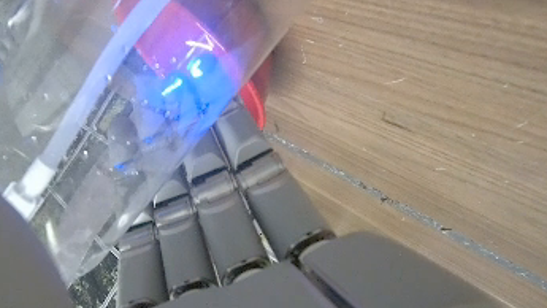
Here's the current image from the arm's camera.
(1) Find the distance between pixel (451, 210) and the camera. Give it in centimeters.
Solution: 36.3 cm.
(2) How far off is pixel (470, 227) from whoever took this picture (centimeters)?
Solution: 36.8 cm.
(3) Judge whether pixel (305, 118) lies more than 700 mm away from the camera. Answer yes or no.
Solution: No.
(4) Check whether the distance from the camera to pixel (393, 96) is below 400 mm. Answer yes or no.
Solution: Yes.
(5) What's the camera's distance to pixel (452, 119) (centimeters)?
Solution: 27.0 cm.
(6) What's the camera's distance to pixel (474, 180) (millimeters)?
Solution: 307 mm.
